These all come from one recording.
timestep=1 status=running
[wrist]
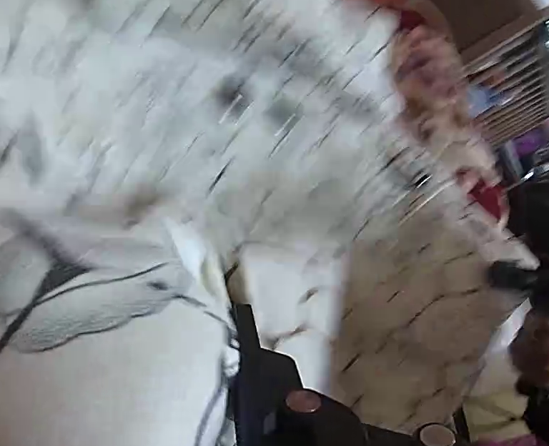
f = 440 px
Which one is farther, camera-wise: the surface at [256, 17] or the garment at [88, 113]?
surface at [256, 17]
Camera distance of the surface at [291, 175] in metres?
0.298
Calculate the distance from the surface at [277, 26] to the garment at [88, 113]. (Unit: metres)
0.159
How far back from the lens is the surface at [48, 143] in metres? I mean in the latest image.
0.163
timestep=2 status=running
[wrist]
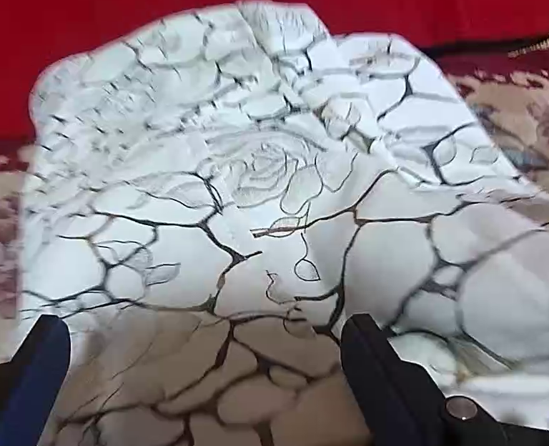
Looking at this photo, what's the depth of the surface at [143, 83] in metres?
0.224
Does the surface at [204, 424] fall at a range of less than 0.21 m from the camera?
yes
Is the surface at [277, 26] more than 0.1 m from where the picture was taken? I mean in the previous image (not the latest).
yes
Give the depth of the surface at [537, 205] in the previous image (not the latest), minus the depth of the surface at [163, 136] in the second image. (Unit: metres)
0.207
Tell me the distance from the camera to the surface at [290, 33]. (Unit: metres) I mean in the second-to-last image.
0.294
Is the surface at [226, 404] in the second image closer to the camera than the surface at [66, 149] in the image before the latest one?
yes
